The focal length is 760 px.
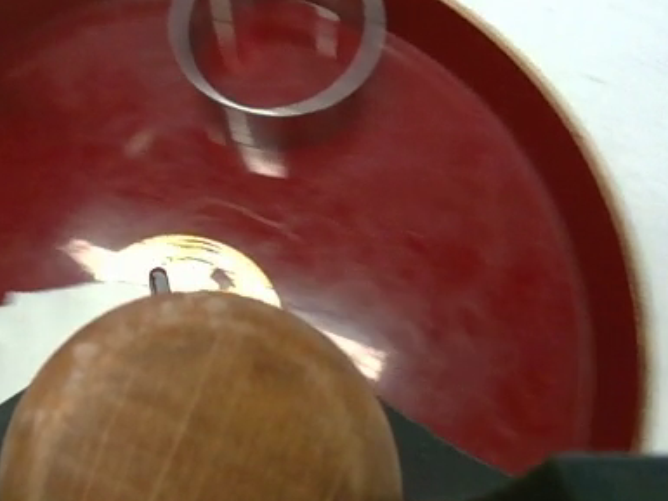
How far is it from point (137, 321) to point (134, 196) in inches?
8.56

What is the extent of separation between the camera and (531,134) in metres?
0.277

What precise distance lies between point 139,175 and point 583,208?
0.521 feet

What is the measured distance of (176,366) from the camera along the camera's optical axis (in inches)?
2.79

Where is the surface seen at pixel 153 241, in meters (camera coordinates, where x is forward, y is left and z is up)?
(0.277, 0.068, 0.003)

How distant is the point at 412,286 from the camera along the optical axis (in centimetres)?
27.4

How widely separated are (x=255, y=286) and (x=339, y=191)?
0.047m

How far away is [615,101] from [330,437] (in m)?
0.258

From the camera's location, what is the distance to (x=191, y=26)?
262mm

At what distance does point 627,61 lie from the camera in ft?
0.986

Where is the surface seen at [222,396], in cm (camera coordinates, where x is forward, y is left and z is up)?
(7.1, 1.1, -1.4)

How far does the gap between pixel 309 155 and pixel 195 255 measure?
0.057 metres

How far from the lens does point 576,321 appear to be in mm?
270

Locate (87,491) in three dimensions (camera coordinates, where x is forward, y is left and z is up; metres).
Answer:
(0.065, 0.022, -0.022)

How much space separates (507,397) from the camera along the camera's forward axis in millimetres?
265

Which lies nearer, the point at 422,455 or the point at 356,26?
the point at 422,455

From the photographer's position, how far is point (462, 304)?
273 millimetres

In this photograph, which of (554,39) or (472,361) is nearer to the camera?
(472,361)

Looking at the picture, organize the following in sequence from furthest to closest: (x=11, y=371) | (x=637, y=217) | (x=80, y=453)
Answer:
(x=637, y=217), (x=11, y=371), (x=80, y=453)

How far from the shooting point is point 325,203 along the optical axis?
28.2 cm

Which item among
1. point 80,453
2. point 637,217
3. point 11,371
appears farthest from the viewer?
point 637,217

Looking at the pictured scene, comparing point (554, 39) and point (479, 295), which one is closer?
point (479, 295)

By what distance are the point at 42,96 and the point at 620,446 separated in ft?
0.791
